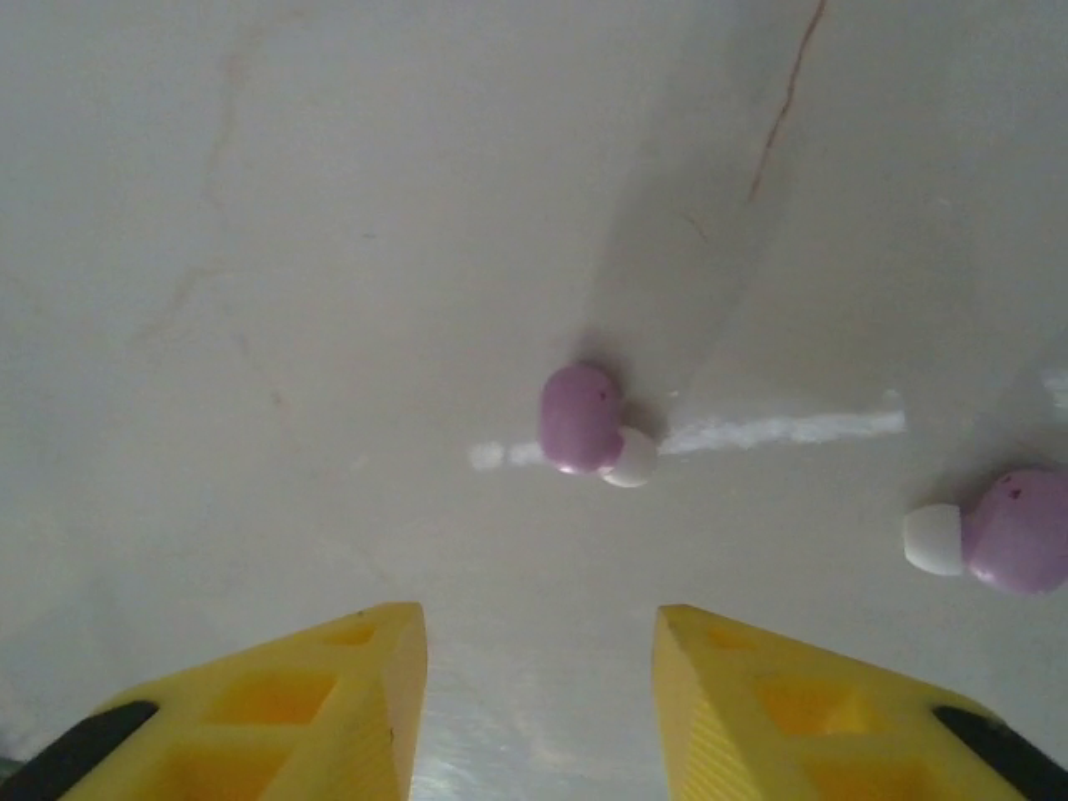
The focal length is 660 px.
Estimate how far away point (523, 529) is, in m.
0.156
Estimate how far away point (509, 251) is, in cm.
12.5
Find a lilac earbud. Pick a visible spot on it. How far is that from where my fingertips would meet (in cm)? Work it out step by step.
Where the fingertips would meet: at (540, 635), depth ≈ 9.4 cm
Lilac earbud: at (584, 438), depth ≈ 12.3 cm
Forward = object depth − fingertip depth = 12.3 − 9.4 = 2.9 cm
Right of the fingertips ≈ 0.9 cm
Down from the fingertips ≈ -2.7 cm
Straight-line distance = √(forward² + right² + down²) = √(2.9² + 0.9² + (-2.7)²) = 4.1 cm
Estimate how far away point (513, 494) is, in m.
0.152
